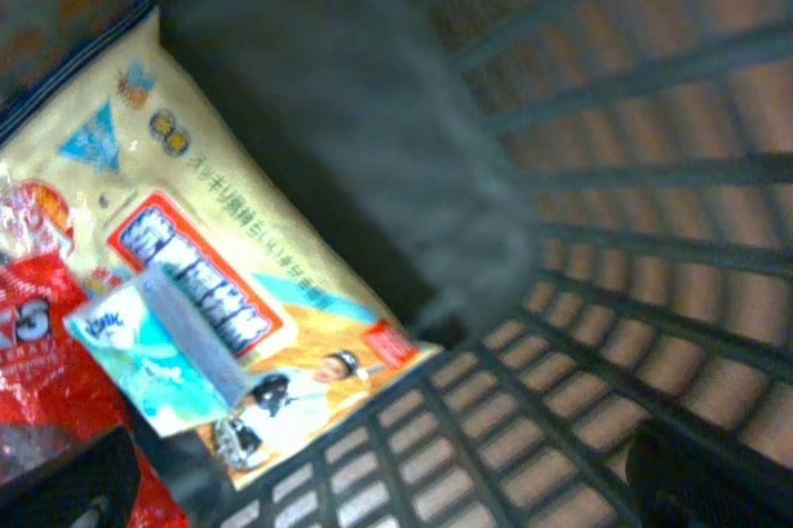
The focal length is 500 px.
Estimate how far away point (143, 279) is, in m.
0.227
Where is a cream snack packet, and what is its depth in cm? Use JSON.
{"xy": [110, 177], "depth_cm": 23.2}
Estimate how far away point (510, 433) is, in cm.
21.0
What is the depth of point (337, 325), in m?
0.255
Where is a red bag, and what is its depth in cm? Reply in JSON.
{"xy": [3, 393], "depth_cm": 24.3}
